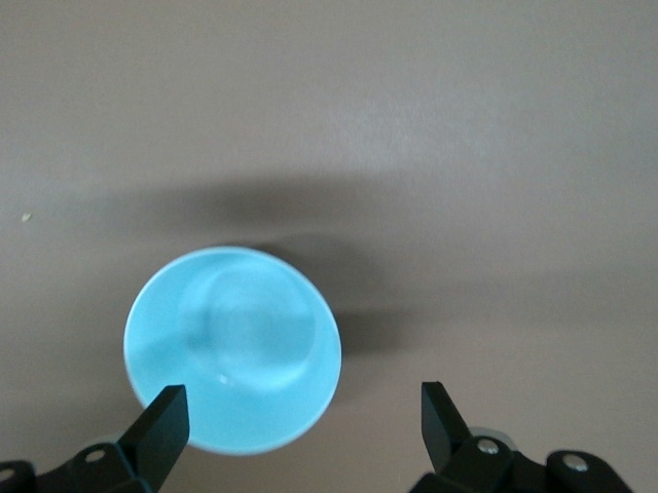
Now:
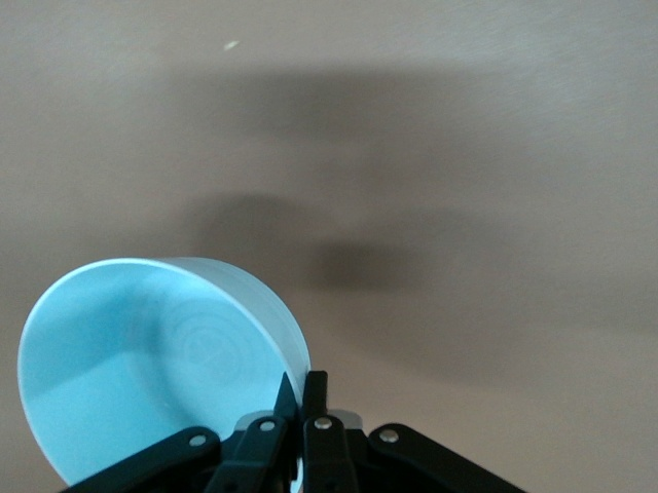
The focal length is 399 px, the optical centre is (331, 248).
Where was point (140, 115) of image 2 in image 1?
out of view
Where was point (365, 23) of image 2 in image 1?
[142, 189]
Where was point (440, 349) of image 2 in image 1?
[276, 458]
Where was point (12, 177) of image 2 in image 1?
out of view
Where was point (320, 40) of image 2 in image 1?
[108, 206]
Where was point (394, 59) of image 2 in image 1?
[171, 213]
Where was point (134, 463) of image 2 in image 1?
on the gripper
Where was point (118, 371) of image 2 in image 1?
out of view
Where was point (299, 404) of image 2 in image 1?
on the gripper
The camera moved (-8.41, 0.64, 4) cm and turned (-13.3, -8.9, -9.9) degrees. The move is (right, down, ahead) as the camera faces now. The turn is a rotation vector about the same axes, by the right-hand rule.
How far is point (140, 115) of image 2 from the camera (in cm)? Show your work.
Match in image 1: out of view, so can't triangulate
Estimated depth ≈ 25.1 cm
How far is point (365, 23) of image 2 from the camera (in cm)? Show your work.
Match in image 1: (142, 189)
Lens distortion: small
With the camera's turn undone = (142, 189) rotated by (13.3, 8.9, 9.9) degrees = (224, 68)
Disparity in x = 224 - 365 = -141 px
Pixels from centre = 224 - 331 = -107 px
Depth = (focal length * move right - pixels from centre * move ahead) / disparity = (399 * (-8.41) - (-107) * 4) / (-141) = (-3355.59 - (-428)) / (-141) = -2927.59 / (-141) = 20.8 cm
